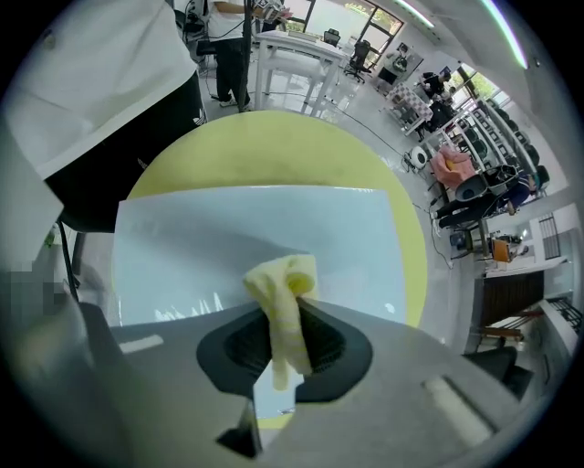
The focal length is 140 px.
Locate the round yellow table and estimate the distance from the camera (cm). (273,147), 20 centimeters
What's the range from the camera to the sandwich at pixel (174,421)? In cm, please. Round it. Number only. not visible
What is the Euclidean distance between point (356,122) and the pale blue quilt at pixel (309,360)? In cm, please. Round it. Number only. not in frame
